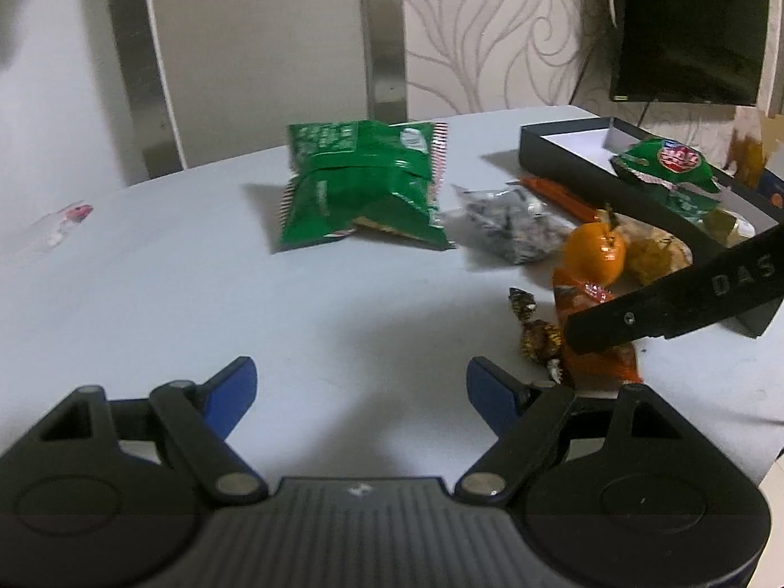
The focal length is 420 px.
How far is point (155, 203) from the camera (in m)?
0.396
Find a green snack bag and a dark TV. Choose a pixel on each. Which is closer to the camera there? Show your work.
Green snack bag: at (360, 172), depth ~ 28.1 cm
Dark TV: at (686, 45), depth ~ 64.6 cm
Depths: 28.1 < 64.6
Answer: green snack bag
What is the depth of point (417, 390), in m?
0.205
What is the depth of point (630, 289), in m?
0.248
